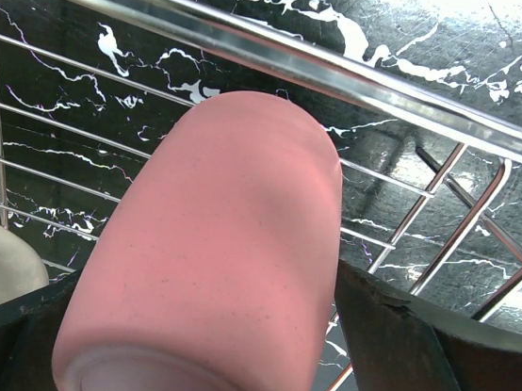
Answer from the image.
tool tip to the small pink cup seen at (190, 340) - 3 in.
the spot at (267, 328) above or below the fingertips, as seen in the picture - Below.
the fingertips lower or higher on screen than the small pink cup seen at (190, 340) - Higher.
